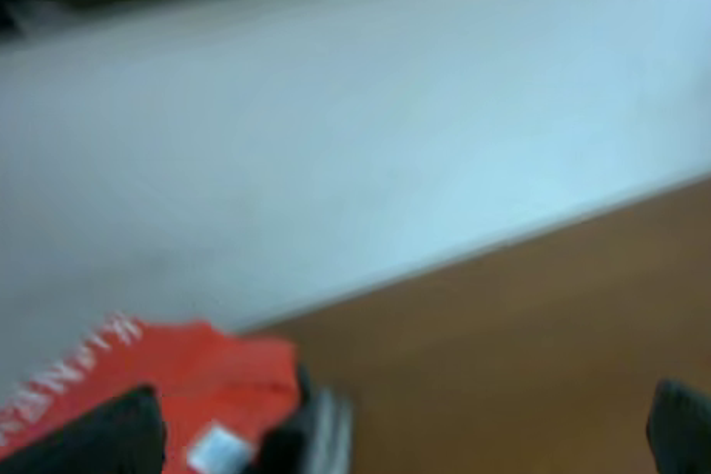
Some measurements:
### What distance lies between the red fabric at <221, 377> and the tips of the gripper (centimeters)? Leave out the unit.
34.3

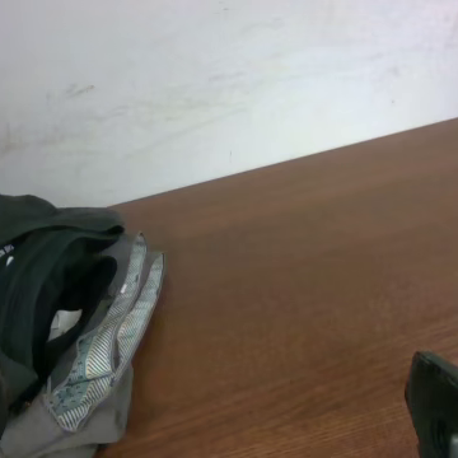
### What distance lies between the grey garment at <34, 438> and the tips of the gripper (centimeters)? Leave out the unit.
18.8

